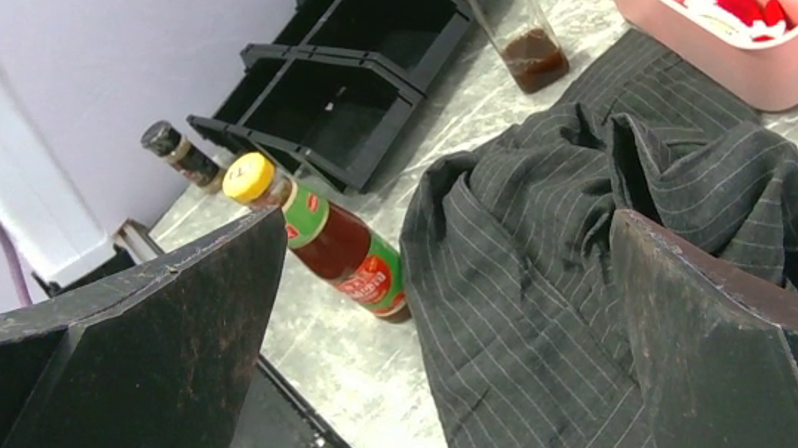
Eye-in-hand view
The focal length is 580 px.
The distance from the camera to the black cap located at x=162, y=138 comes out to 0.680 metres.
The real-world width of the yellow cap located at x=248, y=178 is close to 0.033 metres.
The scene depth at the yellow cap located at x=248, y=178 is 0.368 metres.
